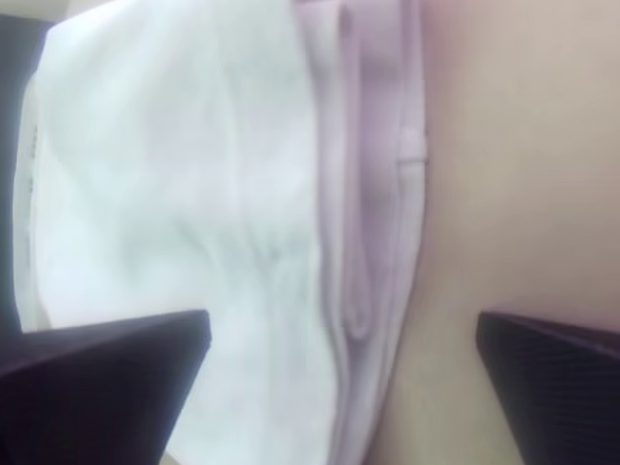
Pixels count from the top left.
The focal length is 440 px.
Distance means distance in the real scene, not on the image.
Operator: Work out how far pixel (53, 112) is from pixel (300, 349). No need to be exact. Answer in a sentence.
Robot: Measured point to point, pixel (53, 112) and pixel (300, 349) are 12 cm apart.
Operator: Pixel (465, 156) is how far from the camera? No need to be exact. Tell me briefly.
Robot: Pixel (465, 156) sits 12 cm from the camera.
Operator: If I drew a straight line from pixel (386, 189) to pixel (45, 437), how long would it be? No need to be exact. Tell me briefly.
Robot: Pixel (386, 189) and pixel (45, 437) sit about 10 cm from each other.
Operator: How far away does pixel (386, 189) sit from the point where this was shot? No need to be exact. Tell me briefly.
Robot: The camera sees pixel (386, 189) at a depth of 13 cm.
